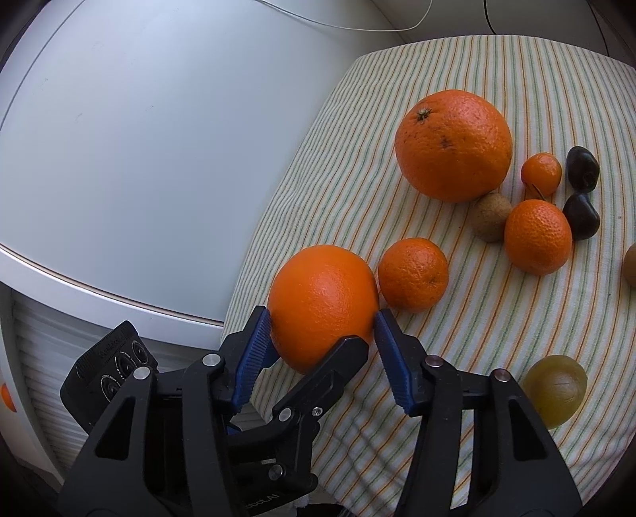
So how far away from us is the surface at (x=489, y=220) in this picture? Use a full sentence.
The estimated depth of the surface at (x=489, y=220) from the camera is 10.4 cm.

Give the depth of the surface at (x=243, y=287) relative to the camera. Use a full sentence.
The z-distance from the camera to the surface at (x=243, y=287) is 27.5 cm.

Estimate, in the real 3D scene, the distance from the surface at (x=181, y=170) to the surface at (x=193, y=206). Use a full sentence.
The surface at (x=181, y=170) and the surface at (x=193, y=206) are 4.3 cm apart.

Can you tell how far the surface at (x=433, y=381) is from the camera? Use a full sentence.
The surface at (x=433, y=381) lies at roughly 6.7 cm from the camera.

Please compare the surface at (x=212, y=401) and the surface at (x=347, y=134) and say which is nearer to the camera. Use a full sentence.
Of the surface at (x=212, y=401) and the surface at (x=347, y=134), nearest the camera position is the surface at (x=212, y=401).

